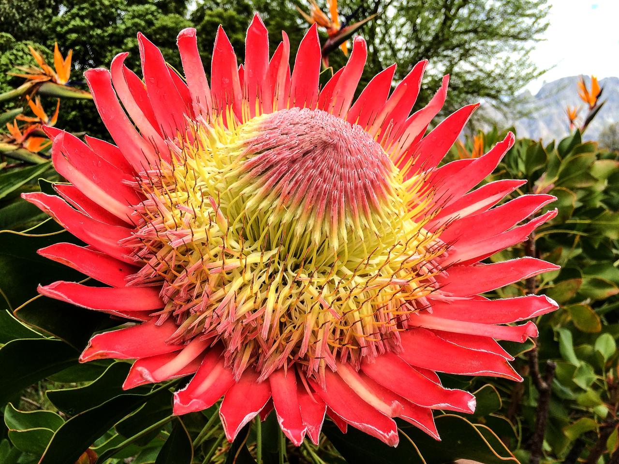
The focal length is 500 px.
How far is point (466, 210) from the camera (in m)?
0.235
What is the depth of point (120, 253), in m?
0.190
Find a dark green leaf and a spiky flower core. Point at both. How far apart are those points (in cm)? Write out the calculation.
Dark green leaf: at (91, 390), depth: about 21.2 cm
Spiky flower core: at (287, 242), depth: about 20.6 cm
Offset across the image: about 10.4 cm
Depth offset = 21.2 - 20.6 = 0.6 cm
Total distance = sqrt(offset across the image^2 + depth offset^2) = sqrt(10.4^2 + 0.6^2) = 10.4 cm
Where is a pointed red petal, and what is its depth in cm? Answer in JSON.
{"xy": [494, 309], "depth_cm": 20.5}
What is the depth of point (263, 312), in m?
0.186
